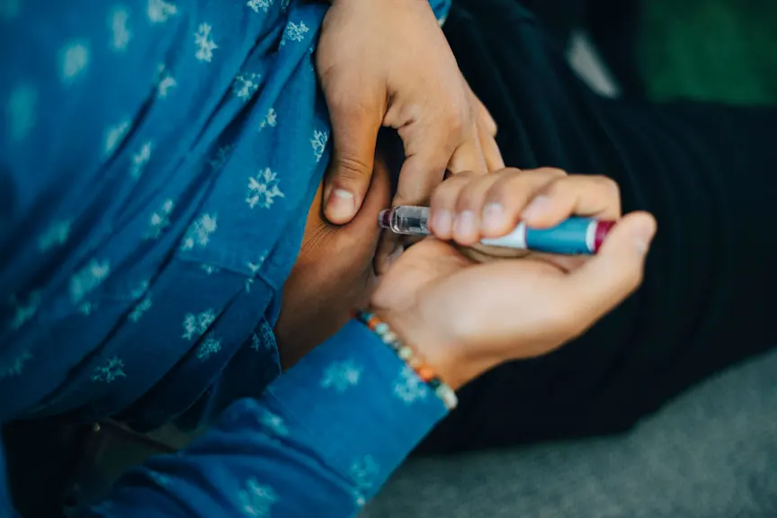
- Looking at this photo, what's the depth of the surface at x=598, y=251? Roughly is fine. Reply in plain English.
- The z-distance from the camera to the surface at x=598, y=251 is 56 cm.
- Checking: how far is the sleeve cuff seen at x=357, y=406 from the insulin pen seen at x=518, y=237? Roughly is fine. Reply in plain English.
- Measured in 3D, the distance from the sleeve cuff seen at x=357, y=406 to the insulin pen seen at x=518, y=237 is 14 cm.
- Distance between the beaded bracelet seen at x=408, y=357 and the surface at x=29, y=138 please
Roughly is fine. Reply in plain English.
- In the real scene, the beaded bracelet seen at x=408, y=357 and the surface at x=29, y=138 are separated by 24 cm, point to point.
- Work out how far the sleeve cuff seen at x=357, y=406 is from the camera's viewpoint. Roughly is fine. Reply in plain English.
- From the viewpoint of this photo, the sleeve cuff seen at x=357, y=406 is 58 cm away.
